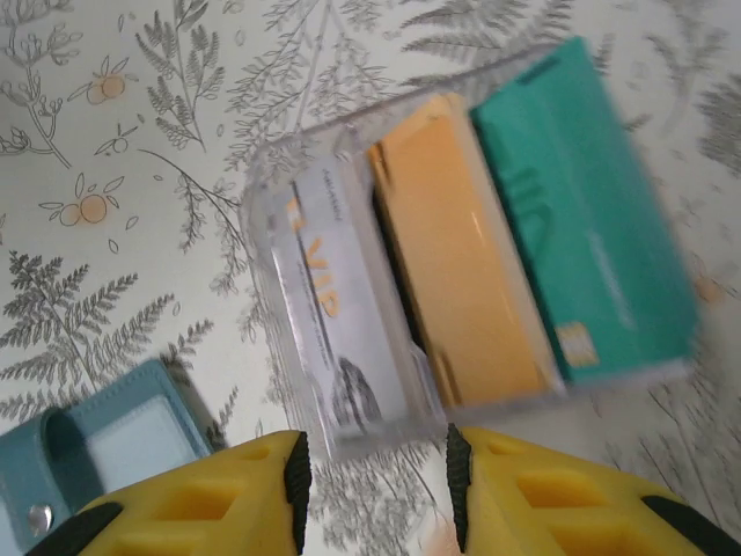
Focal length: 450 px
To be in line with the pale VIP card at pixel <337, 314>, the fingertips should slide 0.5 in to the left.
